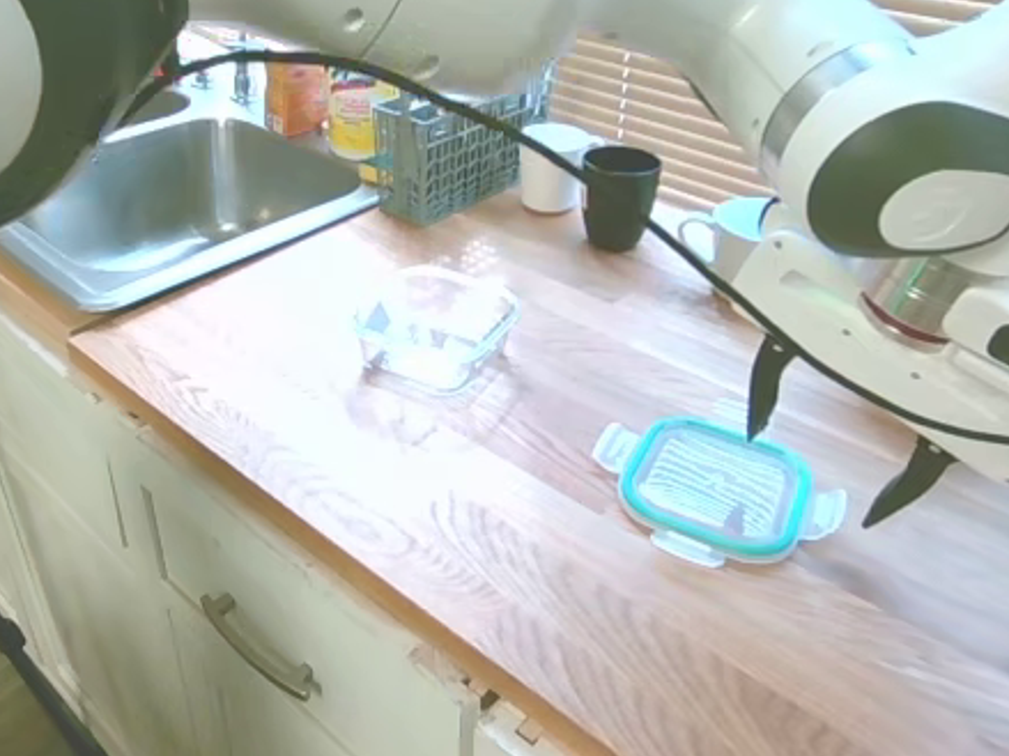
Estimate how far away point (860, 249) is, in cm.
40.5
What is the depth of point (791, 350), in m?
0.580
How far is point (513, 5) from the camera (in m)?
0.287
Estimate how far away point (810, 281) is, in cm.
54.7
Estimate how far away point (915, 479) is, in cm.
54.7
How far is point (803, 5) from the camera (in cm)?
43.6
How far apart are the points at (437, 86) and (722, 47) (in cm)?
21.4
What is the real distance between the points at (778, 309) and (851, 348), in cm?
4.9
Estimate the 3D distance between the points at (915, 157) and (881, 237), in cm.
4.0
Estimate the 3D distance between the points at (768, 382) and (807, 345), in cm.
5.1
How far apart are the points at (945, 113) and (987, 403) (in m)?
0.205
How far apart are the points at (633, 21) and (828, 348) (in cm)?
25.0
